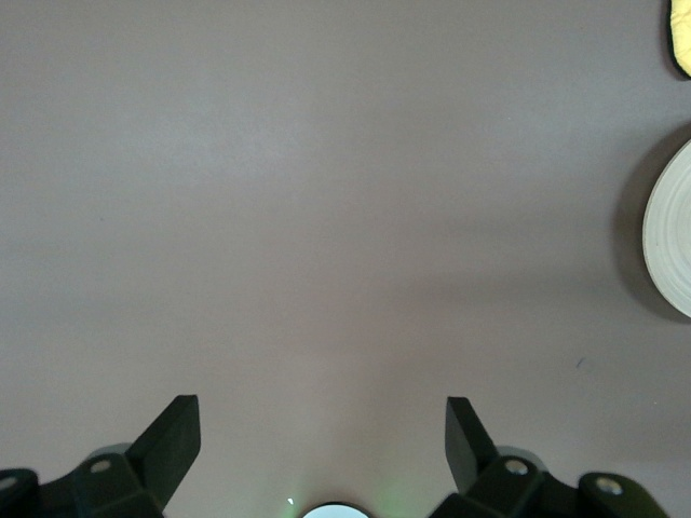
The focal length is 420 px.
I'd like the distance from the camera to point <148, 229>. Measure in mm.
616 millimetres
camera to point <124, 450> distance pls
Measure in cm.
12 centimetres
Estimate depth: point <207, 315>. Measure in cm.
64 centimetres
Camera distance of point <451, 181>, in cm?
59 centimetres
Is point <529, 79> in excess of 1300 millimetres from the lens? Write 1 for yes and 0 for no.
0
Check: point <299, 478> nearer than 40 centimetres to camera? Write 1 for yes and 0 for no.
0
